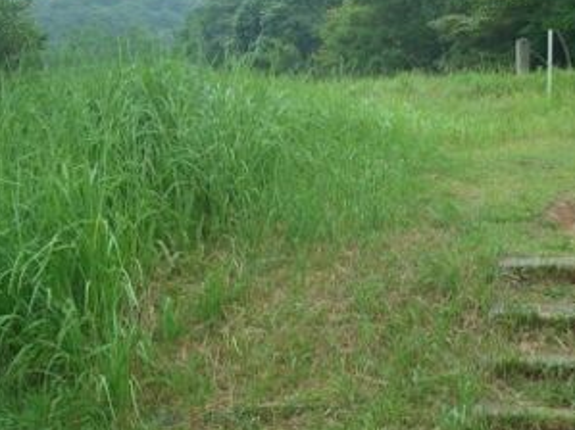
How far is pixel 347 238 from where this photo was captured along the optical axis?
294 inches

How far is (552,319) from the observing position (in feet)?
20.7

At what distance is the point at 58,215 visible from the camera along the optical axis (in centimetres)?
702

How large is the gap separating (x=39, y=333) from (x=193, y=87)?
276 centimetres

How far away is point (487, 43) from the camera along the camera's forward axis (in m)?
33.0

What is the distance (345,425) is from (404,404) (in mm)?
299

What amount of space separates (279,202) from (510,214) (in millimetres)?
1424

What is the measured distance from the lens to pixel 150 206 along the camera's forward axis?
7554 mm

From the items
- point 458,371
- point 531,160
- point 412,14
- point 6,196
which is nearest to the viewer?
point 458,371

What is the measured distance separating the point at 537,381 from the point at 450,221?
184 cm

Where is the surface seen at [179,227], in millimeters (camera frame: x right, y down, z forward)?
(-631, 74, 7558)

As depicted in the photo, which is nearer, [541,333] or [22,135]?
[541,333]

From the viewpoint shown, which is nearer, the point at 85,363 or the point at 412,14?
the point at 85,363

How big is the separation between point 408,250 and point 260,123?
5.83ft

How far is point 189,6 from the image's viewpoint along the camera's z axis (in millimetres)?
19321

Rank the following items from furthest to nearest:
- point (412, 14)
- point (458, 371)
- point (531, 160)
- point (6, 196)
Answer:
point (412, 14)
point (531, 160)
point (6, 196)
point (458, 371)

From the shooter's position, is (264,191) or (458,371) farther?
(264,191)

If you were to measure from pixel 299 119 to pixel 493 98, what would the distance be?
577 cm

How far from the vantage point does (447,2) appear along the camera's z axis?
37.0 m

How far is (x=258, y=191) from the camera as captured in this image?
25.8 feet

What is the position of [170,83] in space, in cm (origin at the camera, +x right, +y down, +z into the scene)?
(-79, -89, 871)

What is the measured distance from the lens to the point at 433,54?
37862 millimetres

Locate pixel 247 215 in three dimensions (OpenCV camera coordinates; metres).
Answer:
(-0.24, 0.01, 7.70)
